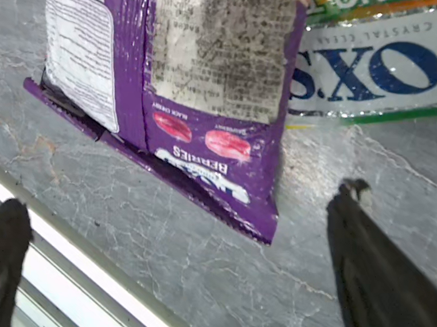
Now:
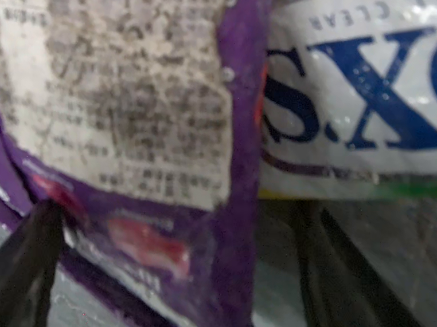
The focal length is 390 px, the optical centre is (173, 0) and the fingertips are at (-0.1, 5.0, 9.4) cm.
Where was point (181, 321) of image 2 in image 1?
[236, 189]
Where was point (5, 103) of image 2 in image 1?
[158, 69]
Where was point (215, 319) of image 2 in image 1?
[258, 184]
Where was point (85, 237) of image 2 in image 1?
[180, 148]
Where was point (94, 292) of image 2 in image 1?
[175, 184]
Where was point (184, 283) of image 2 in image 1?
[245, 165]
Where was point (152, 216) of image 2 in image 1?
[235, 128]
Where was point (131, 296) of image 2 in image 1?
[199, 183]
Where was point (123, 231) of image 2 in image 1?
[214, 138]
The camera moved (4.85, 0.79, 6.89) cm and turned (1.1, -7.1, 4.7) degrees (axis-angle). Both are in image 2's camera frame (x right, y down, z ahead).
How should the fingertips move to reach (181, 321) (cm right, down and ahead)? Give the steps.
Match in image 1: (236, 189)
Lens distortion: small
Corrected for the turn = (236, 189) rotated by (-1.1, 7.1, -4.7) degrees = (304, 196)
Parallax in y = 196 - 321 = -125 px
Pixels from centre = 196 - 0 = 196 px
Depth = (focal length * move down - pixels from centre * move ahead) / parallax = (390 * 0.79 - 196 * 6.89) / (-125) = (308.1 - 1350.44) / (-125) = -1042.34 / (-125) = 8.3 cm
Right of the camera ≈ 0.2 cm
Down from the camera ≈ 6.5 cm
From the fingertips = (right, down, depth) - fingertips = (0.2, 6.5, 8.3) - (-0.1, 5.0, 9.4) = (0.3, 1.5, -1.1) cm
Between the fingers? yes
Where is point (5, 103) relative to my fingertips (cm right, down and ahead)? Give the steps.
Match in image 1: (158, 69)
Lens distortion: small
Corrected for the turn = (158, 69) rotated by (-1.1, 7.1, -4.7) degrees = (212, 76)
Parallax in x = 212 - 5 = 207 px
Pixels from centre = 212 - 173 = 39 px
Depth = (focal length * move right - pixels from centre * move ahead) / parallax = (390 * 4.85 - 39 * 6.89) / 207 = (1891.5 - 268.71) / 207 = 1622.79 / 207 = 7.8 cm
Right of the camera = (x - centre x) * depth / focal length = (5 - 173) * 7.8 / 390 = -3.4 cm
Down from the camera = (y - centre y) * depth / focal length = (103 - 0) * 7.8 / 390 = 2.1 cm
From the fingertips = (right, down, depth) - fingertips = (-3.4, 2.1, 7.8) - (-0.1, 5.0, 9.4) = (-3.3, -2.9, -1.6) cm
Between the fingers? no
